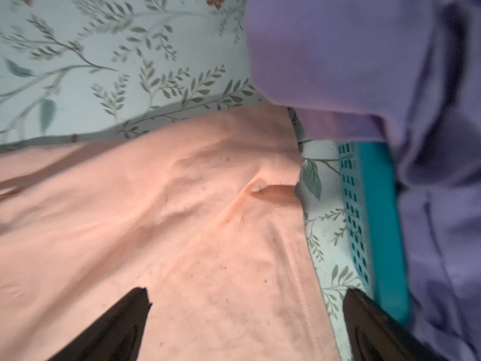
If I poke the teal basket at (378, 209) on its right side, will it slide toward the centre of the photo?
Yes.

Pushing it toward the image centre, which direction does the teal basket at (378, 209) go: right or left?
Left.

